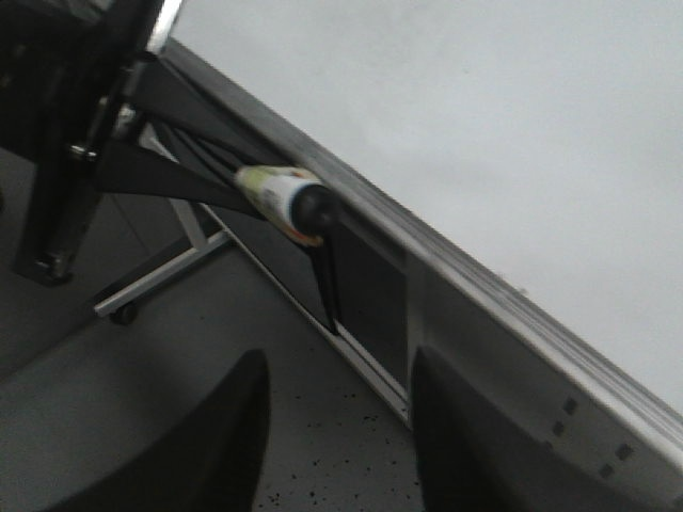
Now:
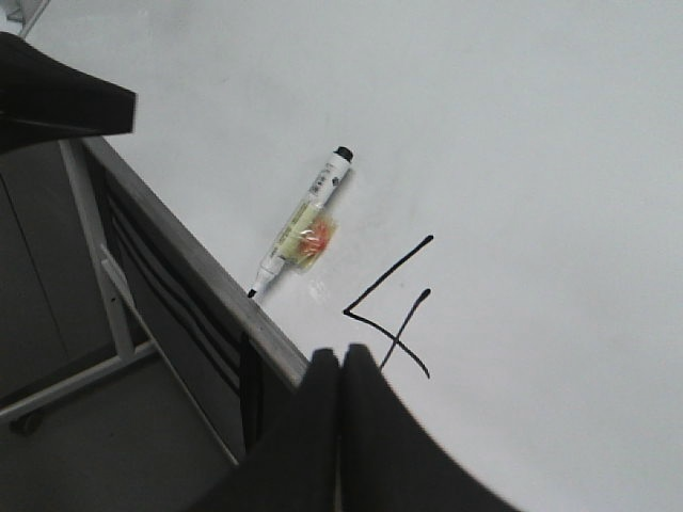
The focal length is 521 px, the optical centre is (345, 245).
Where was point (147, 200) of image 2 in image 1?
[179, 45]
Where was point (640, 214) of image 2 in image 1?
out of view
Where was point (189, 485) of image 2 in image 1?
[278, 356]
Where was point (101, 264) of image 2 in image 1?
hidden
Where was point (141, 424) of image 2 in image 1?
[226, 307]
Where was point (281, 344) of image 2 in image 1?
[341, 168]
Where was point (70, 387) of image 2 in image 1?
[156, 280]
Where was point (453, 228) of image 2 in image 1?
out of view
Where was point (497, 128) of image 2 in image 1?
out of view
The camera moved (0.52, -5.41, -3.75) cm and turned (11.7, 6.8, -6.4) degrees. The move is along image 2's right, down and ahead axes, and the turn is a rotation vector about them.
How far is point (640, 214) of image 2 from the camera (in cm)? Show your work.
Same point in image 1: out of view, so can't triangulate
Depth ≈ 28.9 cm
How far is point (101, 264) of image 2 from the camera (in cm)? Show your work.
Same point in image 1: hidden, so can't triangulate
Depth ≈ 112.4 cm
